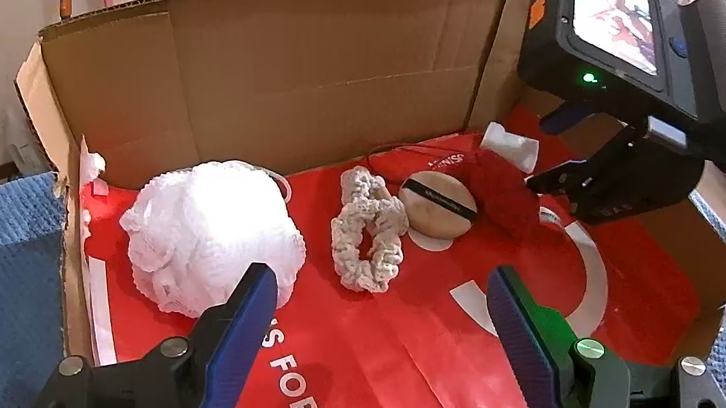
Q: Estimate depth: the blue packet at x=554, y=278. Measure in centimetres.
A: Not in view
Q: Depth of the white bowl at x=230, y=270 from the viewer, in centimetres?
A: Not in this picture
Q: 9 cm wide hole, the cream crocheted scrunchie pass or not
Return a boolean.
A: True
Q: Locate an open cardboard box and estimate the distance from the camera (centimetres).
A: x=321, y=69, 21.0 cm
